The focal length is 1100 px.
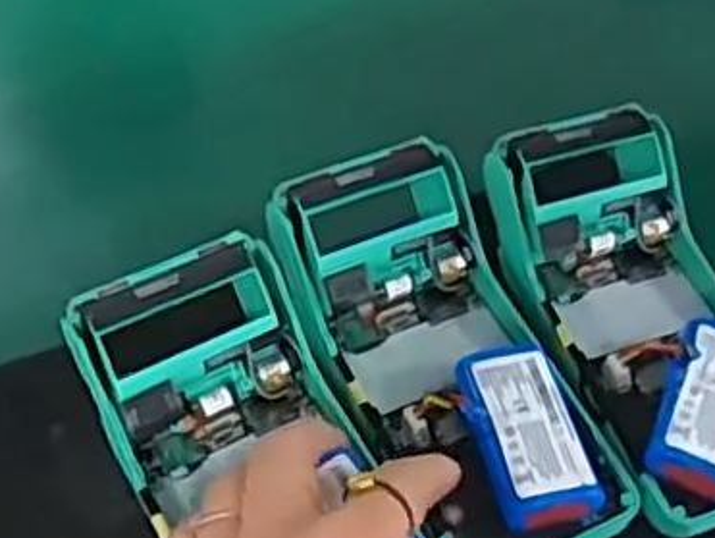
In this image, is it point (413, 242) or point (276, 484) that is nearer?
point (276, 484)

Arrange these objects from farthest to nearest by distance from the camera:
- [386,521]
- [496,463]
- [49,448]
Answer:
1. [49,448]
2. [496,463]
3. [386,521]

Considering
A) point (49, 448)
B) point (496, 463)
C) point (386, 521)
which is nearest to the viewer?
point (386, 521)

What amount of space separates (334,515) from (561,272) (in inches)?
7.53

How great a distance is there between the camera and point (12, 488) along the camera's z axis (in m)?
0.419

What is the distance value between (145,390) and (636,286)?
206mm

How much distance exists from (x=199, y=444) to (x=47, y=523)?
2.35 inches

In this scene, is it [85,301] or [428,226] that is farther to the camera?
[428,226]

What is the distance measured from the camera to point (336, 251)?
42.1 centimetres

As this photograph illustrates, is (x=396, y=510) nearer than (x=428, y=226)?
Yes

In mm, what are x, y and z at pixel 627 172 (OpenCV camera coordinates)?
(120, -43, 481)

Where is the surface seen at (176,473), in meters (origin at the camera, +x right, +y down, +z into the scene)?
(-0.064, 0.073, 0.404)

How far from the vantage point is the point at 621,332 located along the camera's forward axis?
443 mm

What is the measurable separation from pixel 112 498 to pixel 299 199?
129mm

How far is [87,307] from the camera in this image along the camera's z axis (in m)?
0.386

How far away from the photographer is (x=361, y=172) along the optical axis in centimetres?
43.0

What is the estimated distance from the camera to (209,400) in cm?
40.2

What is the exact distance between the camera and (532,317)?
0.440 meters

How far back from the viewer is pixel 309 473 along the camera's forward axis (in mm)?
344

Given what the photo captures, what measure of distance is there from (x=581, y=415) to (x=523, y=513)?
5.2cm

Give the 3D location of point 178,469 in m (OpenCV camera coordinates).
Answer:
(-0.064, 0.072, 0.406)

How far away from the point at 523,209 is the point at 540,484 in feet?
0.386

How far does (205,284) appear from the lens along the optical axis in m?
0.402
